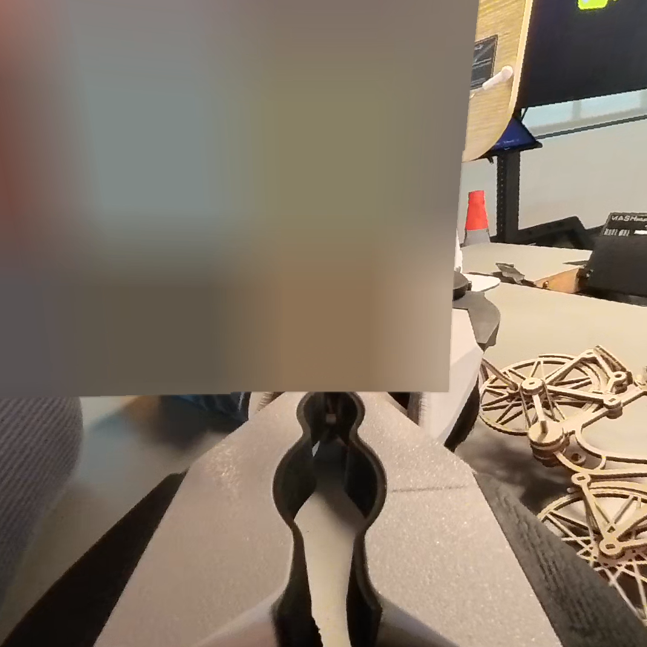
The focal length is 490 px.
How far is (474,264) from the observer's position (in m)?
0.761

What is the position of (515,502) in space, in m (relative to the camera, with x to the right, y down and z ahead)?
(0.035, 0.034, 0.083)

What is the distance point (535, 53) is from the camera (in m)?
1.822

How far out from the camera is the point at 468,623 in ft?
0.196

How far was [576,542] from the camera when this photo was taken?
0.190 meters

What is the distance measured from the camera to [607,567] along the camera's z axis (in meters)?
0.173

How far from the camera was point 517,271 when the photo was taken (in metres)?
0.652

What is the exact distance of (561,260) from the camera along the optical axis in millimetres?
697

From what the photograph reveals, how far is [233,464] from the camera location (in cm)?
9.5

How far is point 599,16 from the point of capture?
73.71 inches
